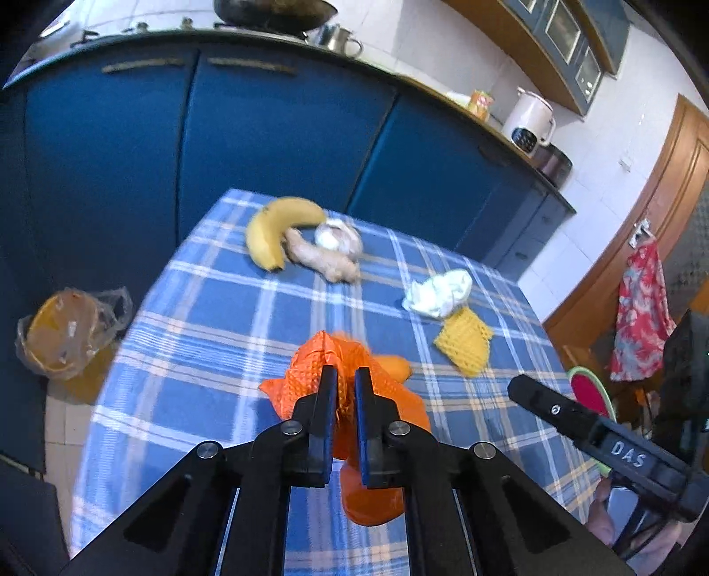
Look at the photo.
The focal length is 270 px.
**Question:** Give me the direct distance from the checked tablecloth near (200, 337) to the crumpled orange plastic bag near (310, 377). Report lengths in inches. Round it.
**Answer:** About 4 in.

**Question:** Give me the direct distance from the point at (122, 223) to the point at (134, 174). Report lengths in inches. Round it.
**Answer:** About 4 in.

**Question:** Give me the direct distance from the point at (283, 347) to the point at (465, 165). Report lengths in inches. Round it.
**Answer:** About 27 in.

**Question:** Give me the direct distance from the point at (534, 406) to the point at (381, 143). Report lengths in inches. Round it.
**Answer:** About 22 in.

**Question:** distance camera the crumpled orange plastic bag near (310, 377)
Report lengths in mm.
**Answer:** About 119 mm.

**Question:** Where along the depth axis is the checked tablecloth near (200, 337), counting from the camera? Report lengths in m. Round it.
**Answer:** About 0.18 m from the camera.

